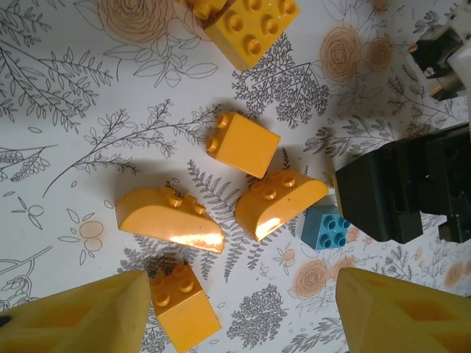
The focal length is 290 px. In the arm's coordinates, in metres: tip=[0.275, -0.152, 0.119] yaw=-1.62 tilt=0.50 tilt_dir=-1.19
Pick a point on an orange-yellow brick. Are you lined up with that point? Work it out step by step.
Orange-yellow brick: at (185, 304)
Going straight down, the gripper lands at: (181, 209)
Offset right in the image ~ -0.002 m
Offset up in the image ~ -0.062 m
Image right, in the arm's axes = (cos(yaw), sin(yaw)) = (cos(-1.62), sin(-1.62)) = (-0.049, -0.999)
Image up, in the arm's axes = (-sin(yaw), cos(yaw)) = (0.999, -0.049)
Move = offset right * image right + offset up * image up = -0.002 * (-0.049, -0.999) + (-0.062) * (0.999, -0.049) = (-0.062, 0.005) m
Goal = tip + move = (0.275, -0.152) + (-0.062, 0.005) = (0.213, -0.147) m
Distance to move = sqrt((-0.062)**2 + 0.005**2) = 0.062 m
Lined up (within 0.02 m)? 0.062 >= 0.02, so no
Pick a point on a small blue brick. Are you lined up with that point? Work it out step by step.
Small blue brick: at (327, 229)
Going straight down, the gripper lands at: (181, 209)
Offset right in the image ~ 0.118 m
Offset up in the image ~ -0.040 m
Image right, in the arm's axes = (cos(yaw), sin(yaw)) = (cos(-1.62), sin(-1.62)) = (-0.049, -0.999)
Image up, in the arm's axes = (-sin(yaw), cos(yaw)) = (0.999, -0.049)
Move = offset right * image right + offset up * image up = 0.118 * (-0.049, -0.999) + (-0.040) * (0.999, -0.049) = (-0.046, -0.116) m
Goal = tip + move = (0.275, -0.152) + (-0.046, -0.116) = (0.229, -0.268) m
Distance to move = sqrt((-0.046)**2 + (-0.116)**2) = 0.125 m
Lined up (within 0.02 m)? 0.125 >= 0.02, so no
